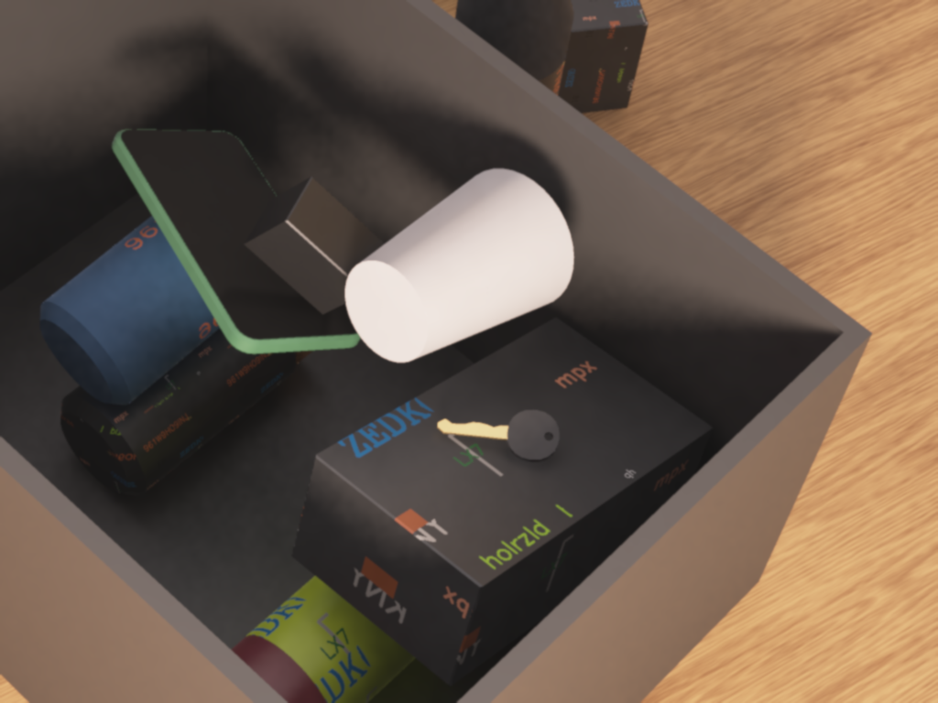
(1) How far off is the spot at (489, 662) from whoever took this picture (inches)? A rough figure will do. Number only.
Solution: 40
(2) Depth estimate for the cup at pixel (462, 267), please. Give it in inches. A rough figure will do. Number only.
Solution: 35
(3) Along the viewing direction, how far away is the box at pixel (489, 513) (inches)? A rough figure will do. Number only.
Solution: 36
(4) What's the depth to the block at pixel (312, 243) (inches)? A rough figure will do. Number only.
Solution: 36
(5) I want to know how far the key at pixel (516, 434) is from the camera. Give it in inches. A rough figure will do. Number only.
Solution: 37
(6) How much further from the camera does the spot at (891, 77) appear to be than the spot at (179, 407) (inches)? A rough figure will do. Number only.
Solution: 10
